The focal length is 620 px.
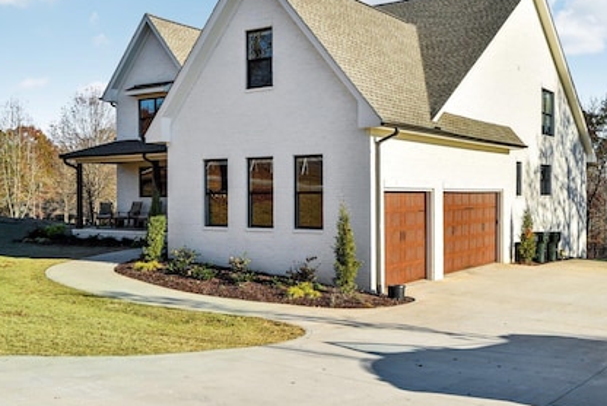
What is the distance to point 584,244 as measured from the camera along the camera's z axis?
96.5 ft

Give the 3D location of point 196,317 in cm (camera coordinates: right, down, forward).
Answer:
(-214, 229, 1257)

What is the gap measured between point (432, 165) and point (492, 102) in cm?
553

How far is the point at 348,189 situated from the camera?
15.5m

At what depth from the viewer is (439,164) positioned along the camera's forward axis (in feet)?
58.1

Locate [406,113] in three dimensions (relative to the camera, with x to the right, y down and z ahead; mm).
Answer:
(2754, -2401, 16339)

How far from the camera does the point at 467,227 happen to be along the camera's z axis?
19584mm

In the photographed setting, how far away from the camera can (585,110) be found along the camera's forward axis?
36849mm

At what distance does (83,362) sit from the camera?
28.1 feet

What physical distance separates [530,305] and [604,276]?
6.89m

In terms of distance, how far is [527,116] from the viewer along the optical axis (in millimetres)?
23660

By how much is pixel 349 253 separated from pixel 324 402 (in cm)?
792

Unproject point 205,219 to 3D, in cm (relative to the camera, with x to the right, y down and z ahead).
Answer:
(-292, 49, 1856)

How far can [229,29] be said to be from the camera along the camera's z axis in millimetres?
17871

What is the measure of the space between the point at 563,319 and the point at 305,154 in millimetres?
7459

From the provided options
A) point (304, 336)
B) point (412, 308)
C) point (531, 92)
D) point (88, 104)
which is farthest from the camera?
point (88, 104)

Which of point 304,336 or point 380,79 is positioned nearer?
point 304,336

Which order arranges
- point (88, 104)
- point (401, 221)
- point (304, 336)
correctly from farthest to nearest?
point (88, 104) → point (401, 221) → point (304, 336)

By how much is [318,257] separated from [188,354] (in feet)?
23.2

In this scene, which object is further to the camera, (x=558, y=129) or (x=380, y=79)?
(x=558, y=129)

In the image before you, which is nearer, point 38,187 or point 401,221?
point 401,221

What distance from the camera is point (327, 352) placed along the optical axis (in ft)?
31.6

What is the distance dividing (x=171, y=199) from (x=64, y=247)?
725 centimetres
